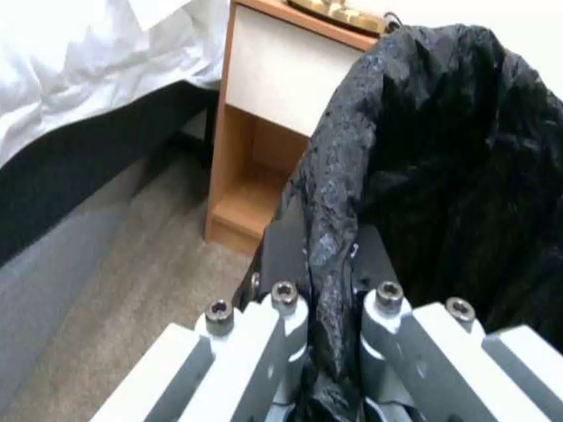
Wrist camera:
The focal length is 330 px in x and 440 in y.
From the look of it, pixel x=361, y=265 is 0.105 m from the camera.
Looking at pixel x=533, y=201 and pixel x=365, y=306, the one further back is pixel x=533, y=201.
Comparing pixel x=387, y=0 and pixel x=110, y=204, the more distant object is pixel x=387, y=0.
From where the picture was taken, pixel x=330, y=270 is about 0.099 m away.
